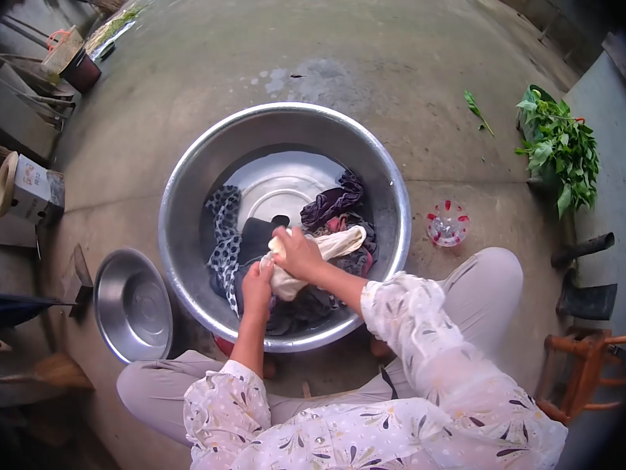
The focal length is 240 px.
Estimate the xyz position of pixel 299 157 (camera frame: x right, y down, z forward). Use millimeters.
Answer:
(-43, -255, 772)

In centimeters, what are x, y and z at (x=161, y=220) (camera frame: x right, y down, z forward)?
(-42.4, -3.5, 58.1)

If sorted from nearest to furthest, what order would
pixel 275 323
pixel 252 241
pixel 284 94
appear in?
pixel 275 323 < pixel 252 241 < pixel 284 94

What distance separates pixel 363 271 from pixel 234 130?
1.782 ft

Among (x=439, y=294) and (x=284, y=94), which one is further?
(x=284, y=94)

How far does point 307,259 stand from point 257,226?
11.68 inches

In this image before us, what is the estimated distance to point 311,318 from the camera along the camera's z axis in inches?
23.08

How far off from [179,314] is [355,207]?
2.238ft

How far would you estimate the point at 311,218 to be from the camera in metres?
0.686

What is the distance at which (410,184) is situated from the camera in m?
0.792

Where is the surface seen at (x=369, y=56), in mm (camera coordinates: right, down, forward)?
(288, -888, 939)

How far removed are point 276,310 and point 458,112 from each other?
1.095 meters

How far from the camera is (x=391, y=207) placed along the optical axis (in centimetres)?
61.4

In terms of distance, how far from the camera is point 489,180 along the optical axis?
0.790 meters

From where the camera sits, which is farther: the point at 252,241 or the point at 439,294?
the point at 252,241

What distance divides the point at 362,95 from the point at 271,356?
1008mm

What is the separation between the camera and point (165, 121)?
86.5cm

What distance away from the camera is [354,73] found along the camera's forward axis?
0.902 metres

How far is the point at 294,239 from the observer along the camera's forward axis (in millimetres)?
506

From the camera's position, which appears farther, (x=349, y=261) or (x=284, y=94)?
(x=284, y=94)

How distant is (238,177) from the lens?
77.6cm

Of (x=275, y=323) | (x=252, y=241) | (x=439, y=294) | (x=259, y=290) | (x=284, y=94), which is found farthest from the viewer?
(x=284, y=94)

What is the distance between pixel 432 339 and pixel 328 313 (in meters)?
0.357
